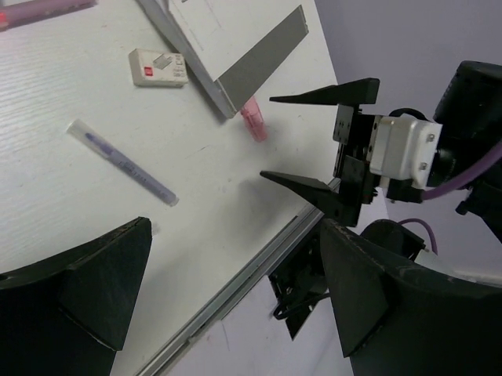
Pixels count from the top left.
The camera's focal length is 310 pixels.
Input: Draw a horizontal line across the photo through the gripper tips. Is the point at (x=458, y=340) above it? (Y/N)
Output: N.
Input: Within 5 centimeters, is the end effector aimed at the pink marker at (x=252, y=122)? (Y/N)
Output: N
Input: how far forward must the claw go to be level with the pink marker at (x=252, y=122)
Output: Close to 23.9 centimeters.
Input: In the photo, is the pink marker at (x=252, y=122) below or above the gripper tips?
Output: In the photo, the pink marker at (x=252, y=122) is above the gripper tips.
